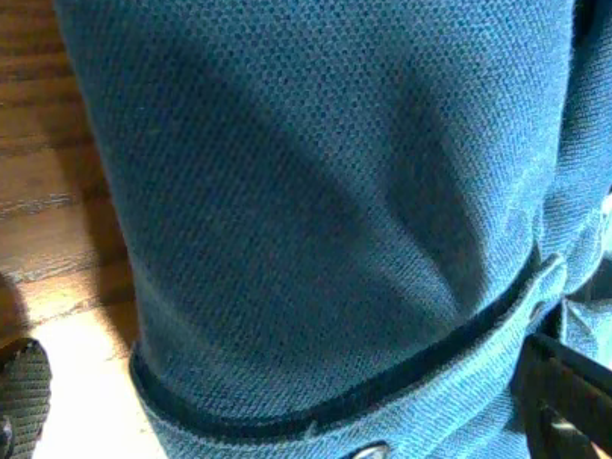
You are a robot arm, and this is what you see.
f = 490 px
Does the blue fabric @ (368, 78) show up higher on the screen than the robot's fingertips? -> Yes.
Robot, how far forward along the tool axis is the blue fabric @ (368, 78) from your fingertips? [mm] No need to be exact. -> Approximately 5mm.
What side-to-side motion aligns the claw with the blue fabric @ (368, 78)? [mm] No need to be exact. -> Close to 16mm right.
